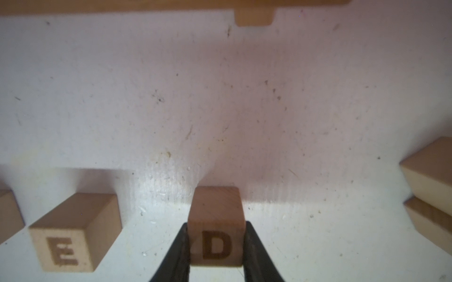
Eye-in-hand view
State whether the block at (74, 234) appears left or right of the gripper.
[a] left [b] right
[a]
